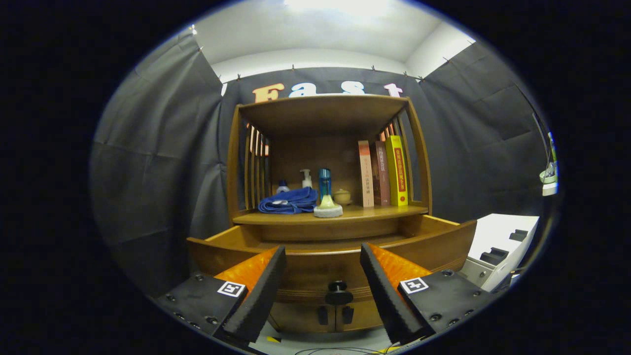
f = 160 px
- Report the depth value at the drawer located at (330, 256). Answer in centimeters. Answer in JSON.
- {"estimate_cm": 20.2}
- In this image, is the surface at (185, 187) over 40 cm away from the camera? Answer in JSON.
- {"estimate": true}
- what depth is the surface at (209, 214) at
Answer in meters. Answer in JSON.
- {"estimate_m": 1.019}
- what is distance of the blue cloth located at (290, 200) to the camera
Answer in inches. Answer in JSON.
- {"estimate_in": 22.5}
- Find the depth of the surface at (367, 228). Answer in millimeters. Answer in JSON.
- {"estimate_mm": 595}
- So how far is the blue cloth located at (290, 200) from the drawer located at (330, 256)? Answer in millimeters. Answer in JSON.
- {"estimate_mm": 391}
